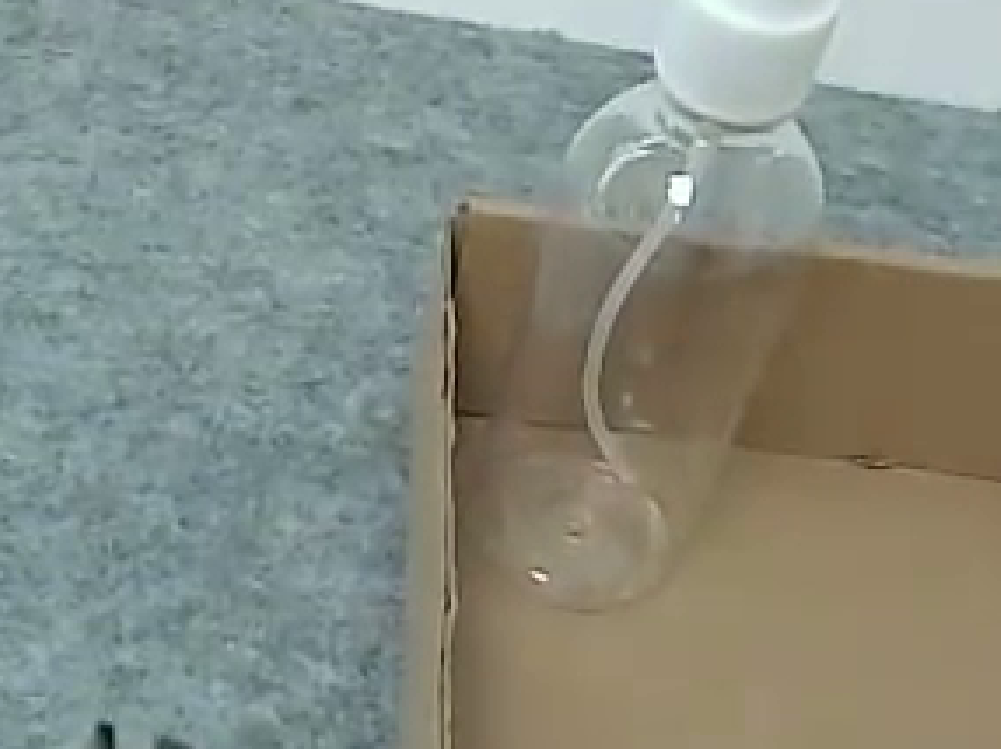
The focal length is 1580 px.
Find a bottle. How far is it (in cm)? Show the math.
Pixel: (659, 299)
Opposite edges: (568, 165), (810, 234)
Size in pixels = √((810 − 568)² + (234 − 165)²) = 252 px
True size ≈ 4.0 cm
Distance from the camera = focal length × true size / size in pixels = 1580 × 4.0 / 252 = 25.1 cm
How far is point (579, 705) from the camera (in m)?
0.29
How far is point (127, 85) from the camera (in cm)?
41.1
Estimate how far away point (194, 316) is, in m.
0.35
